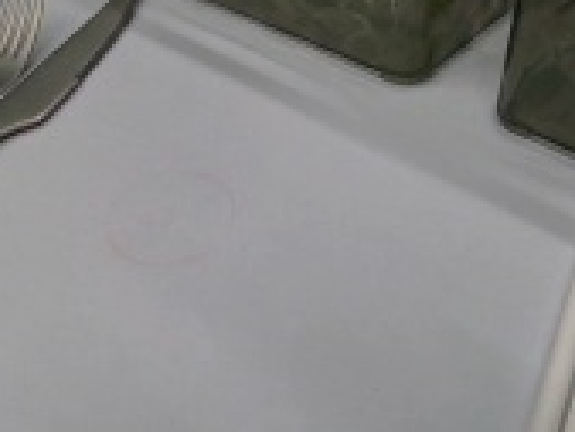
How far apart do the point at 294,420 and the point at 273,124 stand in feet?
0.36

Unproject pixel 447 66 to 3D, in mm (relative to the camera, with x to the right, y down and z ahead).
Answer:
(54, -51, 264)

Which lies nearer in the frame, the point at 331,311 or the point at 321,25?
the point at 331,311

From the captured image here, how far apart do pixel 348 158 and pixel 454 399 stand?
0.288ft

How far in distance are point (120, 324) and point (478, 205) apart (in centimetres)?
10.6

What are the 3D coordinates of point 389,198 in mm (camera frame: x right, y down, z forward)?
(29, -5, 221)

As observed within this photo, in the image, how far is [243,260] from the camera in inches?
8.14

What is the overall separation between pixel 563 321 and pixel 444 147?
0.07 meters

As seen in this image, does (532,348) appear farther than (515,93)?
No

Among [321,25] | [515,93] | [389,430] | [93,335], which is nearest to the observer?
[389,430]

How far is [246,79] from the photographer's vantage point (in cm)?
26.7

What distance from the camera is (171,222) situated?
0.720 feet

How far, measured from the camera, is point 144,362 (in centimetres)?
18.5

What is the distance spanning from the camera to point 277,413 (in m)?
0.17

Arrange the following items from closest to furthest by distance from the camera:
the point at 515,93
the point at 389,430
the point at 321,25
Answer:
the point at 389,430, the point at 515,93, the point at 321,25

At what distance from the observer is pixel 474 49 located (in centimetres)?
27.0

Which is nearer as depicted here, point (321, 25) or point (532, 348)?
point (532, 348)

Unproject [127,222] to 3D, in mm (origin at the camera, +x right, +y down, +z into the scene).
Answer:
(-49, 2, 220)

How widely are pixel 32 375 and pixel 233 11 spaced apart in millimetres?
174

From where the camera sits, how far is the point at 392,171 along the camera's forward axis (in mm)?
228

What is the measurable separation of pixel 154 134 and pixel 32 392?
10.2cm

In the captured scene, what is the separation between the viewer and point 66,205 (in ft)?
0.74

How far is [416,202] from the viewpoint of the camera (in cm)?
21.9
